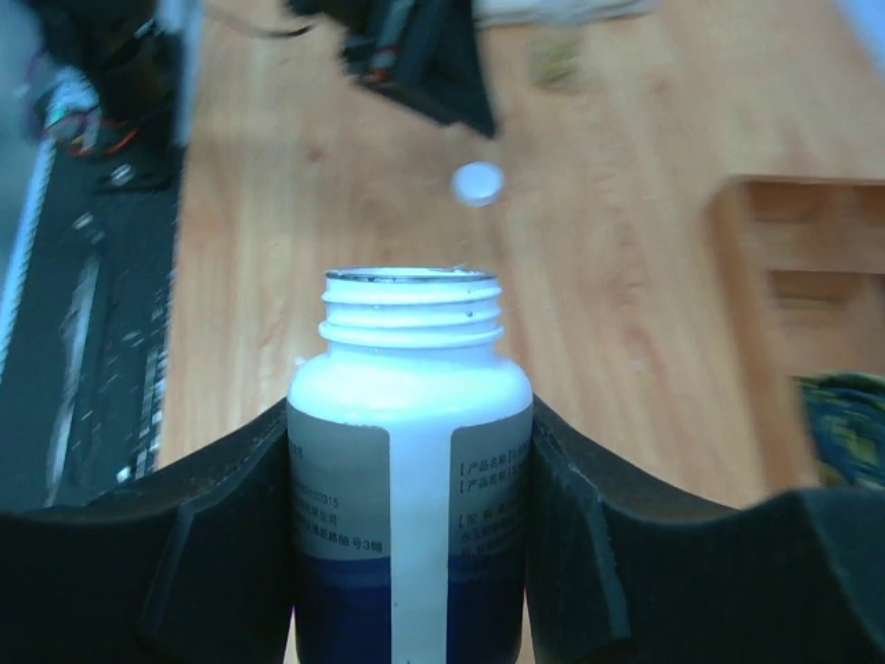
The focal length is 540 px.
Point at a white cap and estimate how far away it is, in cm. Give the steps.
Position in the image: (477, 183)
Endpoints: (452, 184), (502, 184)
Size in the image = 502 − 452 = 50 px
True size ≈ 4.5 cm
Depth = focal length × true size / size in the image = 540 × 4.5 / 50 = 48.6 cm
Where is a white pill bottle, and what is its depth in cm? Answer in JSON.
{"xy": [410, 415], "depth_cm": 8.8}
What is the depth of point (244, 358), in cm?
40.6
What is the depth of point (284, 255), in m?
0.447
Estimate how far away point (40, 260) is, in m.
0.434
